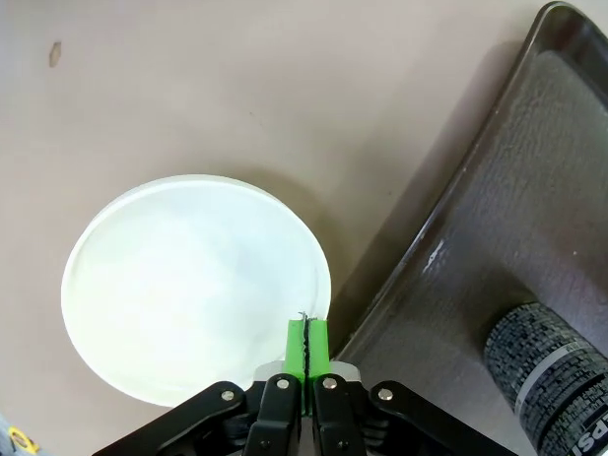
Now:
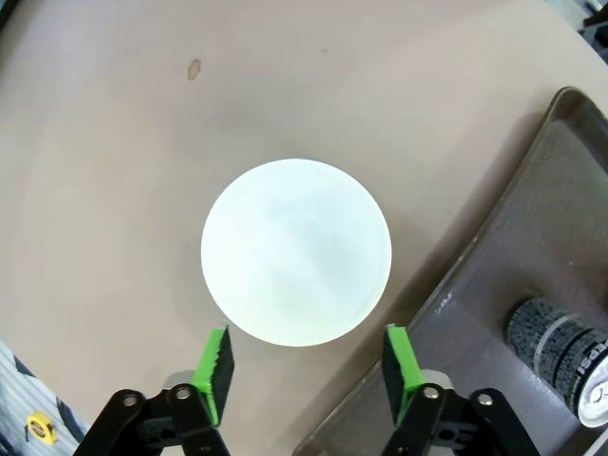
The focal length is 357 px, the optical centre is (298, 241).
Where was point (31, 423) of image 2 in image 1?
[12, 434]
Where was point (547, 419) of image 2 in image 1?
hidden
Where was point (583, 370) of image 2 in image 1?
[581, 454]
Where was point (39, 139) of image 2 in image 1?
out of view
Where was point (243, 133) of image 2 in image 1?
[105, 119]
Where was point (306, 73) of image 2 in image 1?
[173, 27]
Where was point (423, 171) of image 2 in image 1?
[343, 138]
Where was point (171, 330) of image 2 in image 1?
[76, 357]
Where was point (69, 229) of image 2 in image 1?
out of view
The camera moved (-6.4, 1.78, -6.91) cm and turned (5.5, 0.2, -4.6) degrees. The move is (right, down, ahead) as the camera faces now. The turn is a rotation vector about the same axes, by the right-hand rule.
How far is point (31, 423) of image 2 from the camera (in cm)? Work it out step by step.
In image 1: (12, 434)
Lens distortion: too large to triangulate
Depth by eye: about 47.0 cm
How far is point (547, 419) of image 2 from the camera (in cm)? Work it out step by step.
In image 1: hidden, so can't triangulate
Depth by eye: about 25.7 cm
